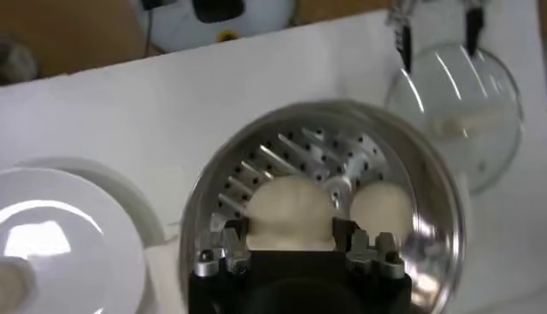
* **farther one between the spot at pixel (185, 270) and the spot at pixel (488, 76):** the spot at pixel (488, 76)
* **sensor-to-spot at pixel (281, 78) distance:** 18.7 inches
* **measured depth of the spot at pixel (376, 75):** 19.7 inches
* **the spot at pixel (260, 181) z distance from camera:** 13.2 inches
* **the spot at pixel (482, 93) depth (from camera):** 20.7 inches
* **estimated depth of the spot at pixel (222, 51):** 18.1 inches
